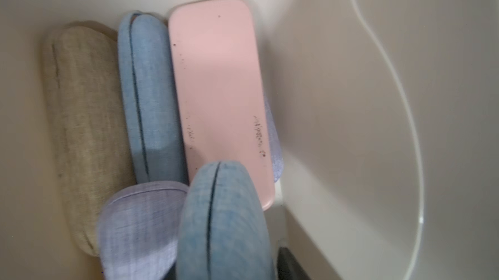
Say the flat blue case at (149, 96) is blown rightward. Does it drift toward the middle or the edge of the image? the middle
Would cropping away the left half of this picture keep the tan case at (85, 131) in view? no
